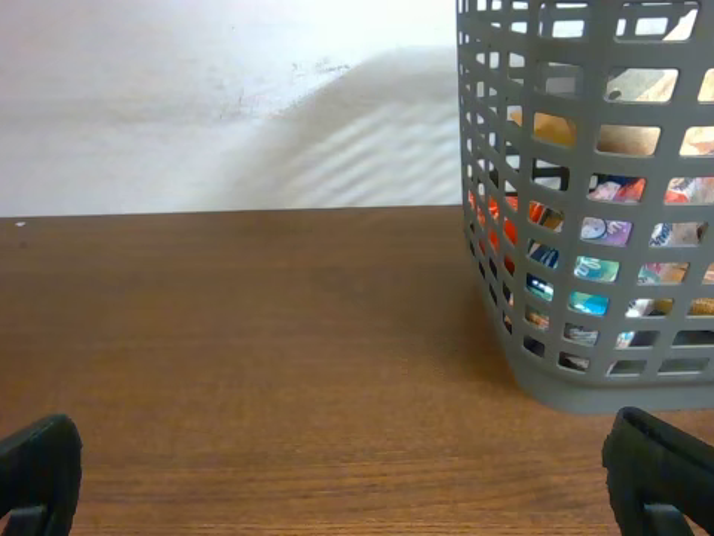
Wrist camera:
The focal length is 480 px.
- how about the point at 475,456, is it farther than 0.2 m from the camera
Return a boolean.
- true
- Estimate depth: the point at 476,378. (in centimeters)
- 35.1 cm
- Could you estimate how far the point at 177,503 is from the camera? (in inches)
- 10.8 in
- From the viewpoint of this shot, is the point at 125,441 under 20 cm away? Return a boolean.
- false
